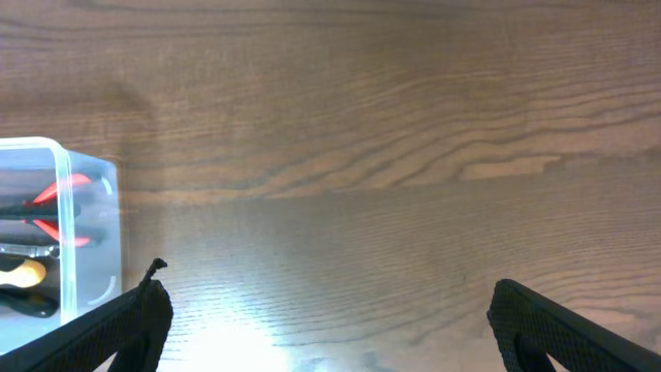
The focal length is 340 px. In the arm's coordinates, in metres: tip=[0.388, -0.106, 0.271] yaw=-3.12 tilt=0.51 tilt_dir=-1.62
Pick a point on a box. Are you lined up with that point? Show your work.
Box: at (81, 284)
Where the gripper would land: (317, 235)
Offset right in the image ≈ -0.206 m
Offset up in the image ≈ -0.039 m
Image right, in the arm's axes = (cos(yaw), sin(yaw)) = (cos(-3.12), sin(-3.12)) = (-1.000, -0.022)
Image up, in the arm's axes = (-sin(yaw), cos(yaw)) = (0.022, -1.000)
Move = offset right * image right + offset up * image up = -0.206 * (-1.000, -0.022) + (-0.039) * (0.022, -1.000) = (0.205, 0.044) m
Goal = tip + move = (0.388, -0.106) + (0.205, 0.044) = (0.593, -0.062) m
Length of the move = sqrt(0.205^2 + 0.044^2) = 0.210 m
Lined up (within 0.02 m)? 0.210 >= 0.02, so no
